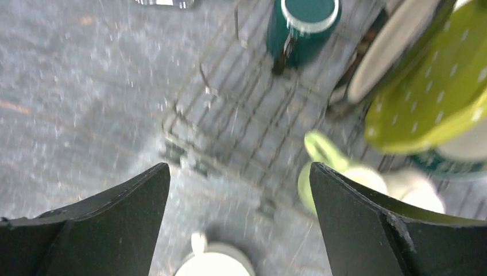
Operator: Seen from the wrist camera, if a straight sideways move brings the gripper against the handle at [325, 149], which side of the handle, right or left, stays untouched?
Robot: right
Operator: Should an alarm that triggers when the handle is left of the gripper in the camera view stay silent?
Robot: yes
